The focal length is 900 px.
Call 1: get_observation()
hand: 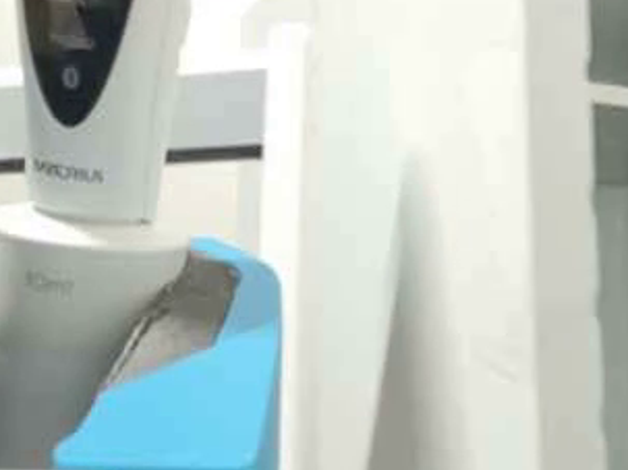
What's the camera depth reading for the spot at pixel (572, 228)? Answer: 36.3cm
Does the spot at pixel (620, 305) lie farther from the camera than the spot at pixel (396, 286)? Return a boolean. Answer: True
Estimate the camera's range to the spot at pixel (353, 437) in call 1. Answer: 49.6cm
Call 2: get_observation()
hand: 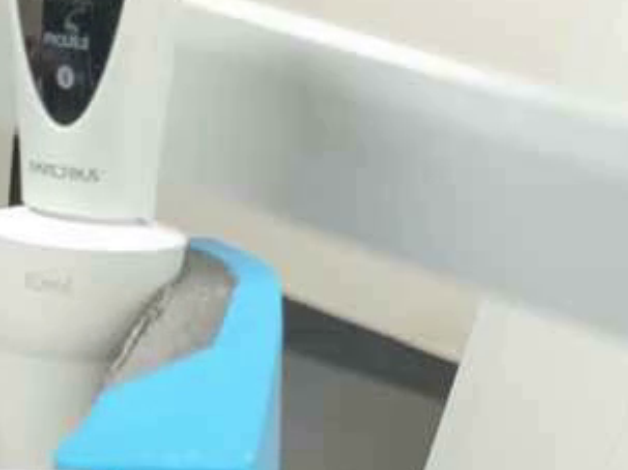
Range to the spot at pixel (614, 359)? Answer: 38.0cm
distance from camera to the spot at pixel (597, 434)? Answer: 38.6cm
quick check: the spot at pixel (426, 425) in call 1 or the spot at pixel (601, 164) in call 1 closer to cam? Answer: The spot at pixel (426, 425) in call 1
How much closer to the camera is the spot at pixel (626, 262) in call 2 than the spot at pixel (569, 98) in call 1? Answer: 15.7cm
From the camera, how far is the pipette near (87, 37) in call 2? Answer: 11.2cm
